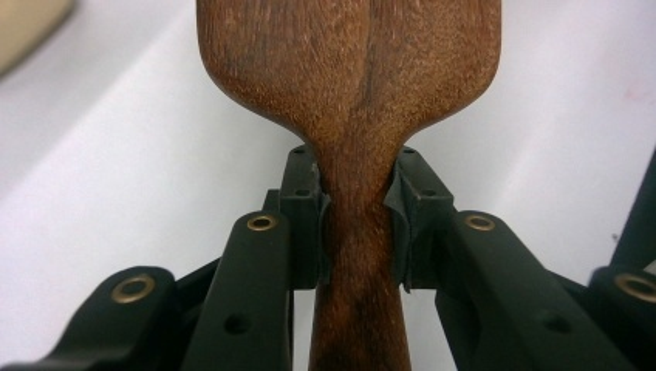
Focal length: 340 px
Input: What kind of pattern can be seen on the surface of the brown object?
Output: Streaky wood grain
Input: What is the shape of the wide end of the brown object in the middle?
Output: It is broad and flat with rounded corners, tapering into a narrow neck.
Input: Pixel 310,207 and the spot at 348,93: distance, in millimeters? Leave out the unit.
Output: 30
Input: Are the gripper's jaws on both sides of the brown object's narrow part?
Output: Yes, there is a dark jaw on each side of the narrow part.
